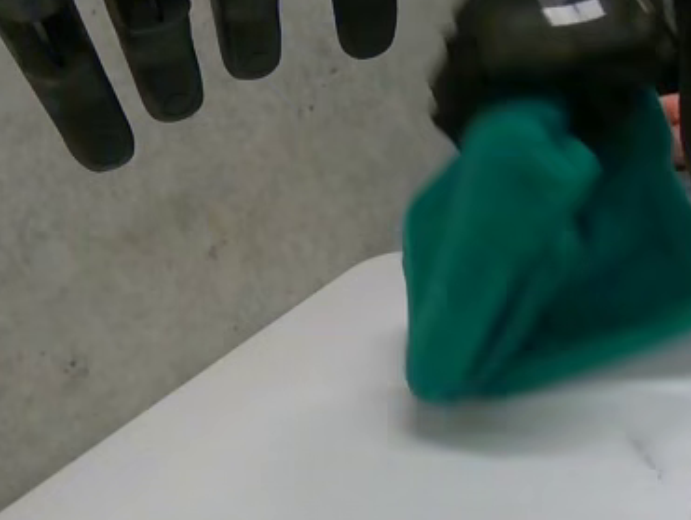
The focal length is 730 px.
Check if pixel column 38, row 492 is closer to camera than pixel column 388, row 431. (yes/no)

No

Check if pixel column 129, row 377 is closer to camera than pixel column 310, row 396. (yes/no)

No

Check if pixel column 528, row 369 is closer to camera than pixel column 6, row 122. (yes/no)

Yes

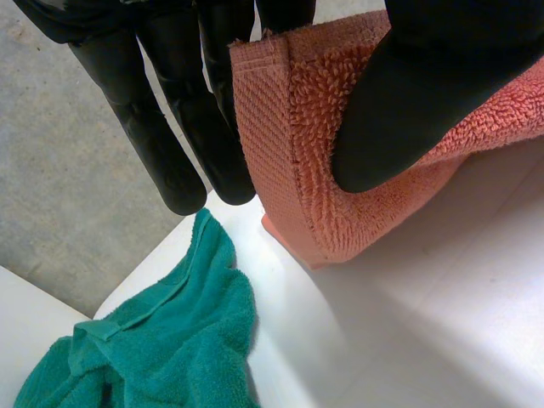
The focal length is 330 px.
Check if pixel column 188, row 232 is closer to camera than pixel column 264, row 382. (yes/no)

No

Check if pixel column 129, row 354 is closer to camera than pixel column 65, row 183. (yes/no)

Yes

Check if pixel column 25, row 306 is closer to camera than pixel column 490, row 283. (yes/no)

No

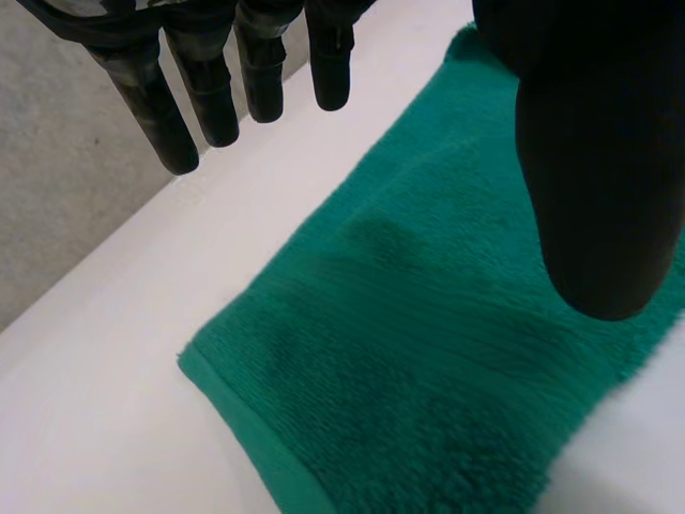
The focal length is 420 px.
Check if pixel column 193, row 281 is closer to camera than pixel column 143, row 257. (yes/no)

Yes

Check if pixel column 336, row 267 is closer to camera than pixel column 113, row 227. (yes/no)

Yes

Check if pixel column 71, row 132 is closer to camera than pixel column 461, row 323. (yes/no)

No

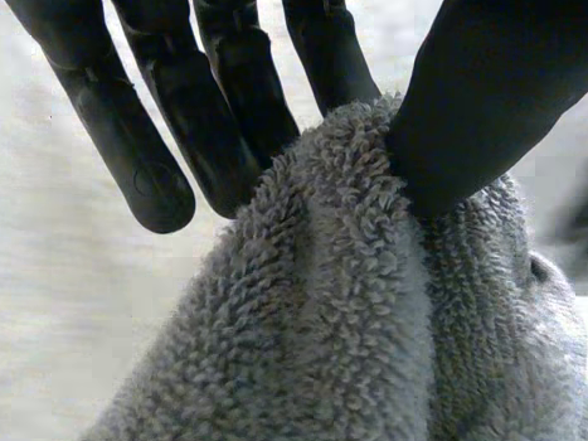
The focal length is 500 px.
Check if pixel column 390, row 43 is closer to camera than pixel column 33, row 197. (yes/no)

No

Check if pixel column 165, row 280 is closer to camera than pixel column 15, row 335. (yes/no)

No

